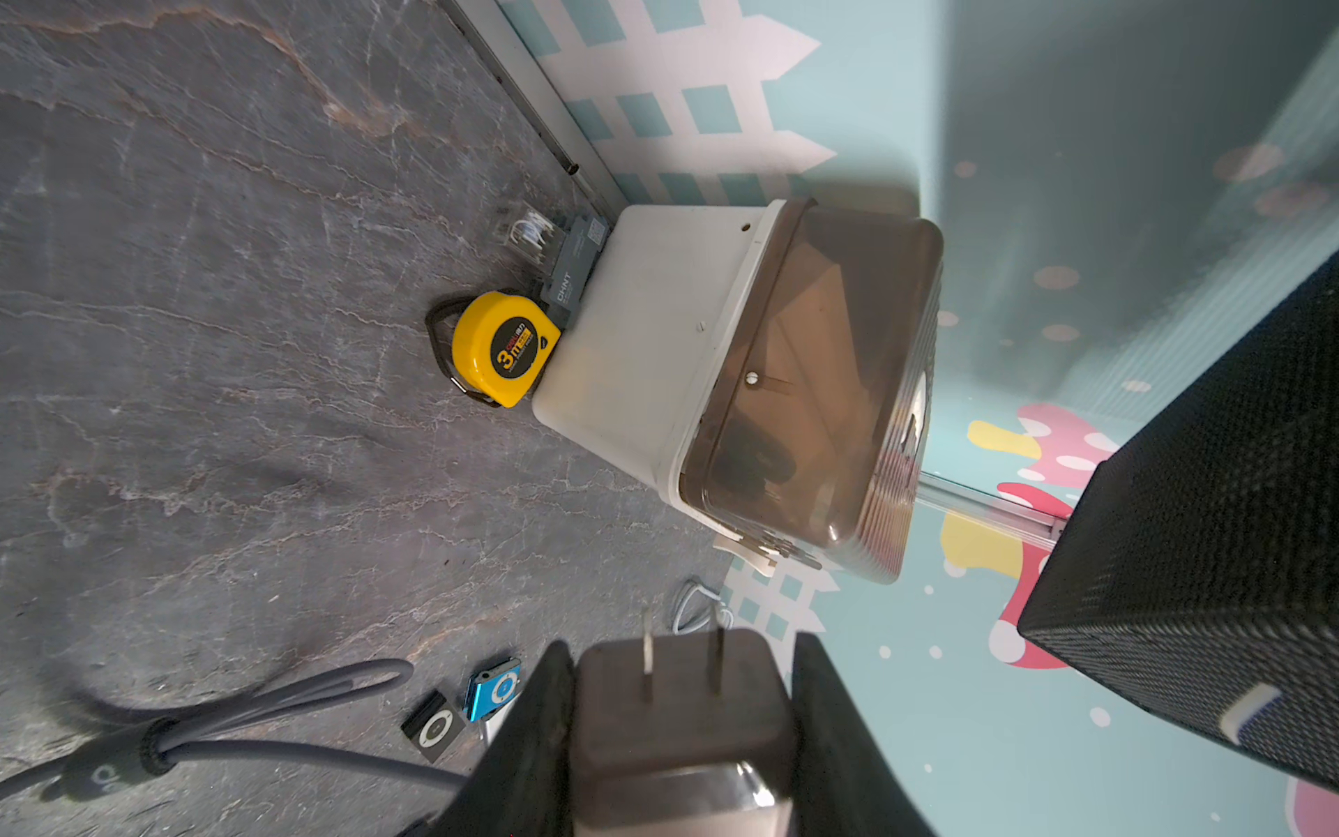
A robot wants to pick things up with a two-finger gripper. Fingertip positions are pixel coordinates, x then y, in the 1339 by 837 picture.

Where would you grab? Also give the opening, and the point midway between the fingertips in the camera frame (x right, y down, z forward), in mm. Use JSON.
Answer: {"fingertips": [[356, 781], [393, 731]], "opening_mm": 28, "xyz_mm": [-188, 205, 292]}

